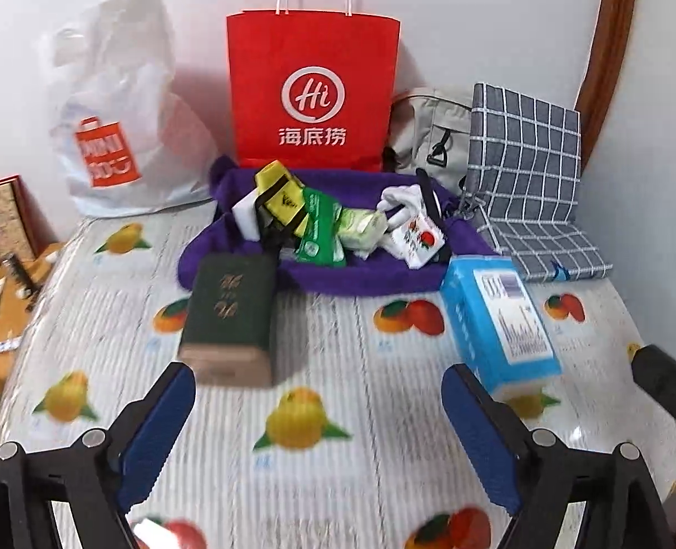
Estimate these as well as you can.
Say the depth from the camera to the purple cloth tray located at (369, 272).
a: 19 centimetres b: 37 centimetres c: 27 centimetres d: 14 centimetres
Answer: b
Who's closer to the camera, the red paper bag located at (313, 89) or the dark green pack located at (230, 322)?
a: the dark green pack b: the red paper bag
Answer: a
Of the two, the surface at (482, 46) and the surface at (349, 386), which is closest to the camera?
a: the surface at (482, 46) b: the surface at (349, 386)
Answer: b
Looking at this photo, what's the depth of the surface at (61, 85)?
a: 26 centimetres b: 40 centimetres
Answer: a
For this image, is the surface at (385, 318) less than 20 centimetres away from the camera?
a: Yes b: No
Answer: b
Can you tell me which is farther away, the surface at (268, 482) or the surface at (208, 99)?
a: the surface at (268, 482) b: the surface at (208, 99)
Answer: b
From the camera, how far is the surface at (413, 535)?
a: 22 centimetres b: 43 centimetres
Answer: a
